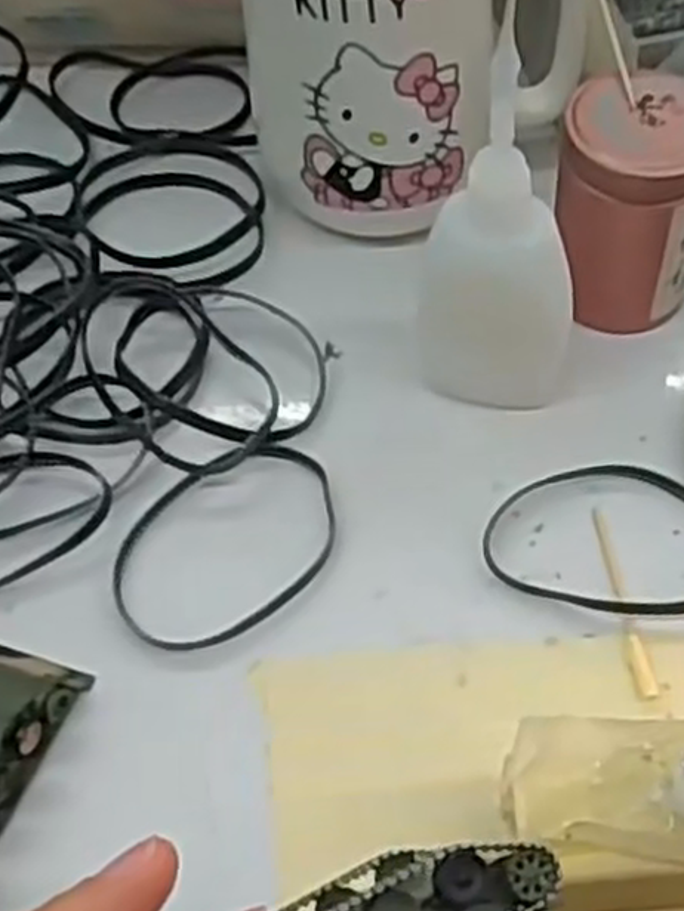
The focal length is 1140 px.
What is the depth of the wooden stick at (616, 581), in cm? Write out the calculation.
Opposite edges: (595, 508), (651, 700)
Actual size ≈ 5.4 cm
Size in pixels = √((651 - 595)² + (700 - 508)²) = 200 px
Distance from the camera = focal length × actual size / size in pixels = 1140 × 5.4 / 200 = 30.8 cm
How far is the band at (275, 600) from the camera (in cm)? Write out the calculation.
Opposite edges: (124, 625), (327, 473)
Actual size ≈ 6.9 cm
Size in pixels = √((327 - 124)² + (625 - 473)²) = 254 px
Distance from the camera = focal length × actual size / size in pixels = 1140 × 6.9 / 254 = 31.0 cm
